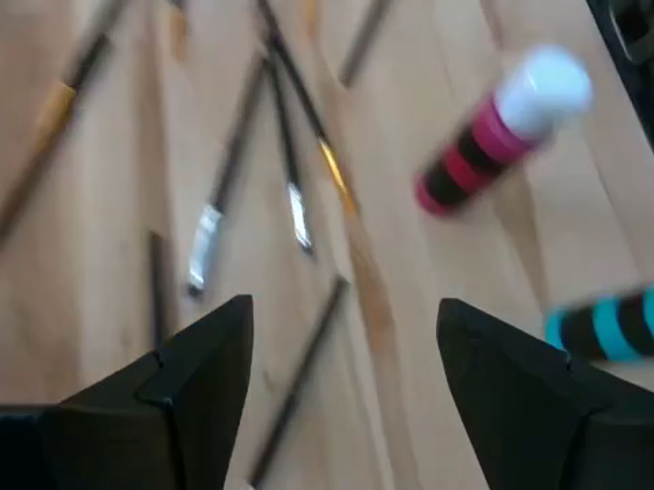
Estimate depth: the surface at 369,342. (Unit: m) roughly 0.222 meters
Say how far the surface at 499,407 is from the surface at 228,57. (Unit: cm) roughly 24.3 centimeters
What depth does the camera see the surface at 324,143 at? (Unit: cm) roughly 25.1 centimeters
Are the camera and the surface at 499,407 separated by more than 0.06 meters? yes
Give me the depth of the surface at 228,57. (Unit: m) roughly 0.257 meters
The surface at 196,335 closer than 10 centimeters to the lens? yes
